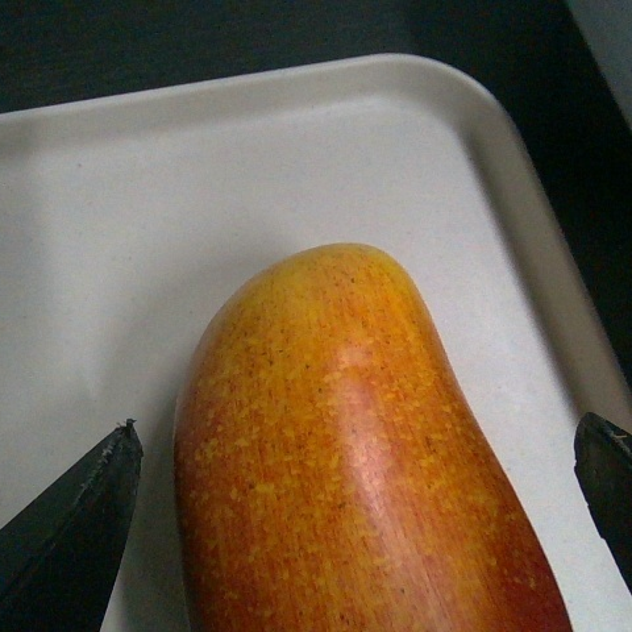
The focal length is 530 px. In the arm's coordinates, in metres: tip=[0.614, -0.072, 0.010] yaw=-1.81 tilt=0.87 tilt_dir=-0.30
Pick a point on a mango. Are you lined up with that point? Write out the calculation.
Mango: at (349, 500)
Where the gripper would land if lowered straight down: (354, 445)
Error right in the picture ≈ -0.005 m
Error up in the picture ≈ -0.009 m
Picture right, in the arm's axes = (cos(yaw), sin(yaw)) = (cos(-1.81), sin(-1.81)) = (-0.237, -0.972)
Picture up, in the arm's axes = (-sin(yaw), cos(yaw)) = (0.972, -0.237)
Move = error right × picture right + error up × picture up = -0.005 × (-0.237, -0.972) + (-0.009) × (0.972, -0.237) = (-0.008, 0.007) m
Goal = tip + move = (0.614, -0.072) + (-0.008, 0.007) = (0.606, -0.065) m
Length of the move = √((-0.008)² + 0.007²) = 0.011 m
Lined up (within 0.02 m)? 0.011 < 0.02, so yes
